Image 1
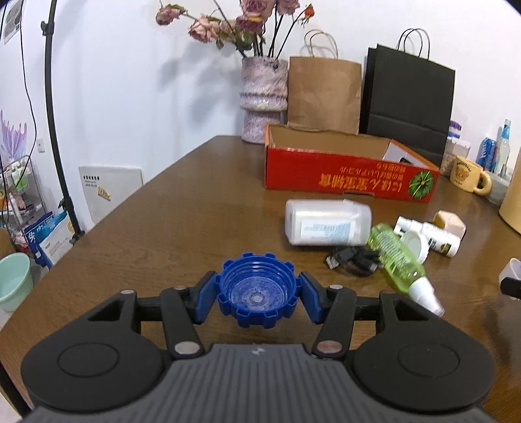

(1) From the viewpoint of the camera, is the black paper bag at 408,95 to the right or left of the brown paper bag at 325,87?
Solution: right
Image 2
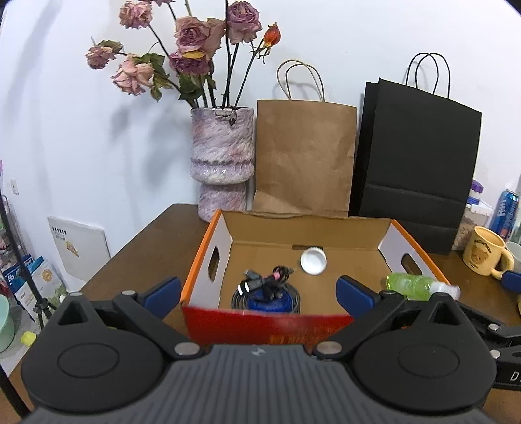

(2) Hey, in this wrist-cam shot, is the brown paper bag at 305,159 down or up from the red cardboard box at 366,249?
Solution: up
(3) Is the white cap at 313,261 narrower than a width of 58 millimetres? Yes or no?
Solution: Yes
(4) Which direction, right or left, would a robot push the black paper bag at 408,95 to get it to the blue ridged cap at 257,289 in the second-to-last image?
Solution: left
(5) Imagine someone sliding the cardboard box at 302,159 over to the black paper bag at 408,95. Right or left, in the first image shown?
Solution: right
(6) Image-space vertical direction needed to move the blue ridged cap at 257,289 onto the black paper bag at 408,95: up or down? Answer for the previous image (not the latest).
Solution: up
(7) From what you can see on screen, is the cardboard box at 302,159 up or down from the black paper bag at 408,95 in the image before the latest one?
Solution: down
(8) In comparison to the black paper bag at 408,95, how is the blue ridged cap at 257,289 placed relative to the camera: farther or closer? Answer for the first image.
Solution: closer
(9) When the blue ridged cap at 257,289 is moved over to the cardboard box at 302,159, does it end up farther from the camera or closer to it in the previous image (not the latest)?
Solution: farther
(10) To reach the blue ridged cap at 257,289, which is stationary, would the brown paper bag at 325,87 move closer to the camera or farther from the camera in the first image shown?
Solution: closer
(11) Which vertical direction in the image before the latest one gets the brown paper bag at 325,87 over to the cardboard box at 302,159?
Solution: down
